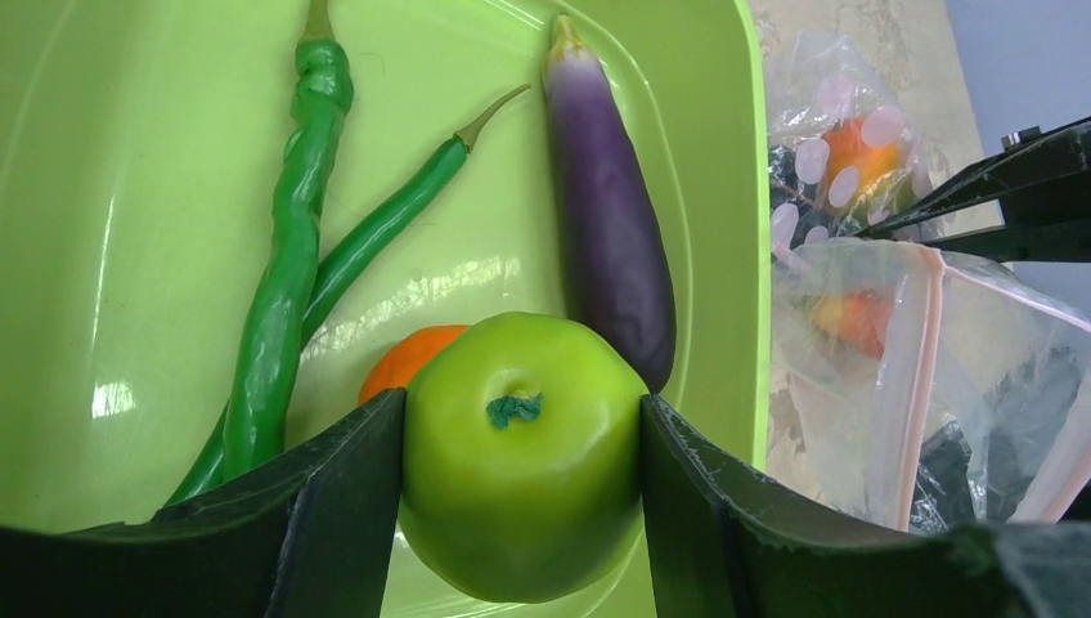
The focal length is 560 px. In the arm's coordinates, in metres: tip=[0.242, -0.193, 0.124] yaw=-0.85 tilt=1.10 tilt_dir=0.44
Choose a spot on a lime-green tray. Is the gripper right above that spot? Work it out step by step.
Lime-green tray: at (146, 84)
Going straight down, the gripper lands at: (525, 403)
Gap right in the picture ≈ -0.110 m
Gap up in the picture ≈ 0.118 m
Picture right, in the arm's axes = (cos(yaw), sin(yaw)) = (cos(-0.85), sin(-0.85)) = (0.660, -0.751)
Picture up, in the arm's axes = (-sin(yaw), cos(yaw)) = (0.751, 0.660)
Move = gap right * picture right + gap up * picture up = -0.110 * (0.660, -0.751) + 0.118 * (0.751, 0.660) = (0.016, 0.160) m
Target = tip + move = (0.242, -0.193) + (0.016, 0.160) = (0.258, -0.033) m
Length of the move = sqrt(0.016^2 + 0.160^2) = 0.161 m
Lined up (within 0.02 m)? 0.161 >= 0.02, so no
